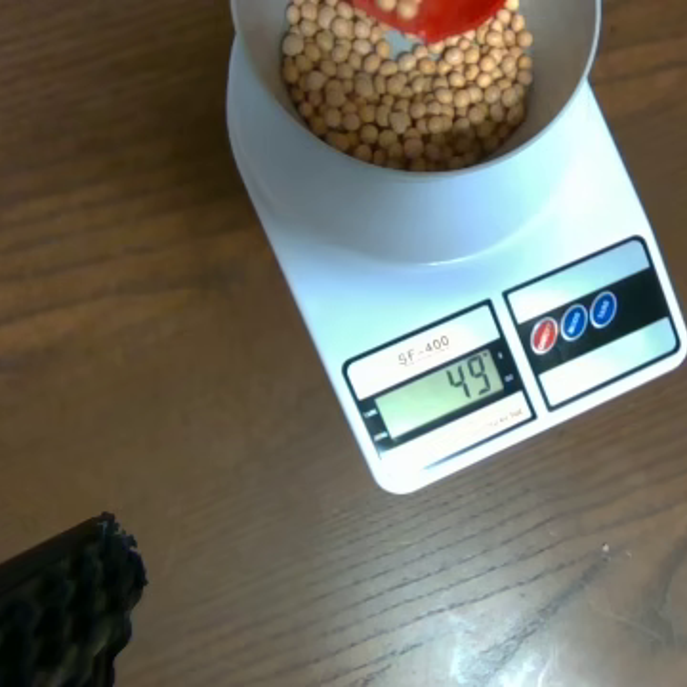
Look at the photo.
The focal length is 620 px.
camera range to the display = 26.0 centimeters.
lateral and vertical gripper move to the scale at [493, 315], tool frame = 2.6 centimeters to the right / 3.1 centimeters down.
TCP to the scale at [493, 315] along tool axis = 16.8 centimeters.
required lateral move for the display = Right.
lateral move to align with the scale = 2.6 centimeters to the right.
